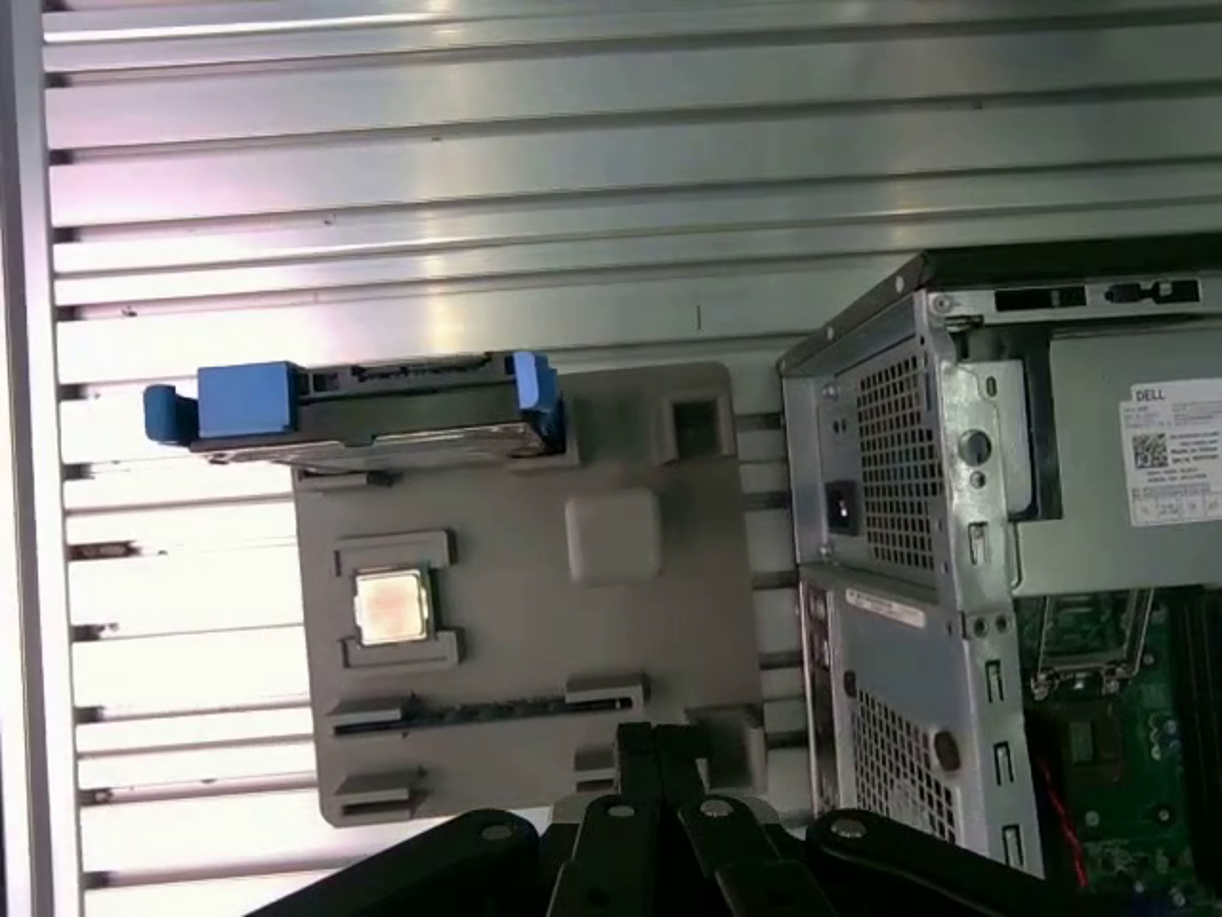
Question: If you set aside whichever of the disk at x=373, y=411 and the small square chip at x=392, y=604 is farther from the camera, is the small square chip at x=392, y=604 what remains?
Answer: No.

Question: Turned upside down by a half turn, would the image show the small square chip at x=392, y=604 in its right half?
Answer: Yes.

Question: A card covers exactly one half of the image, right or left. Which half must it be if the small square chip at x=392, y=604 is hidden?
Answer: Left.

